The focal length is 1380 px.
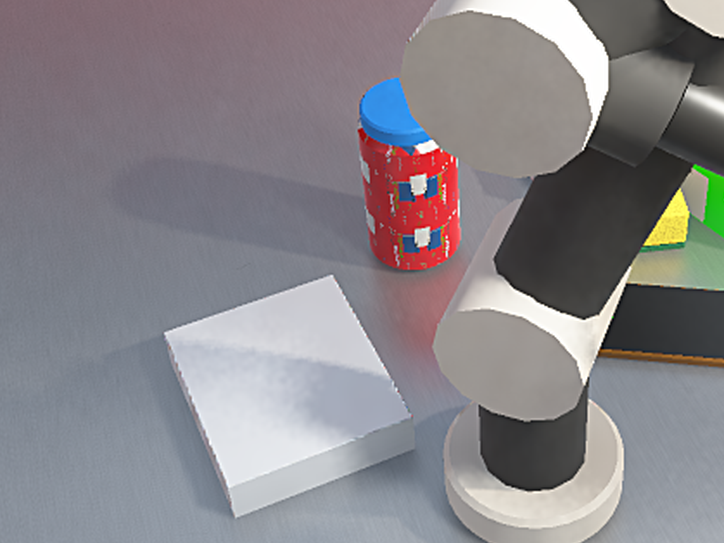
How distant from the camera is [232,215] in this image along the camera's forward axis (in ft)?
3.73

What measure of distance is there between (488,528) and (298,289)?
0.796 feet

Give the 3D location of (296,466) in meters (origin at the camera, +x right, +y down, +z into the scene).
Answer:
(-0.043, 0.127, 0.911)

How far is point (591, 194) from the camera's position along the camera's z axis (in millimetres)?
679

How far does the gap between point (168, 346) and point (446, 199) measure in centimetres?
23.0

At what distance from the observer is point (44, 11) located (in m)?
1.37

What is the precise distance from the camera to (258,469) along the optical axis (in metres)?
0.91

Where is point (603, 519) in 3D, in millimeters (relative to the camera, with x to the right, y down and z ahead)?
(155, 159, 884)

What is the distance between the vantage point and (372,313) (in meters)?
1.04

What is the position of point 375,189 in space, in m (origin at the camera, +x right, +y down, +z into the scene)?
(0.010, -0.061, 1.020)

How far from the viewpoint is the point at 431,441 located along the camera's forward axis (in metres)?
0.95

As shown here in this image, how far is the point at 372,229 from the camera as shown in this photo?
1060mm

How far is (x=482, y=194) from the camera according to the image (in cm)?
112.9

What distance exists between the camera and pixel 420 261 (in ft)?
3.47
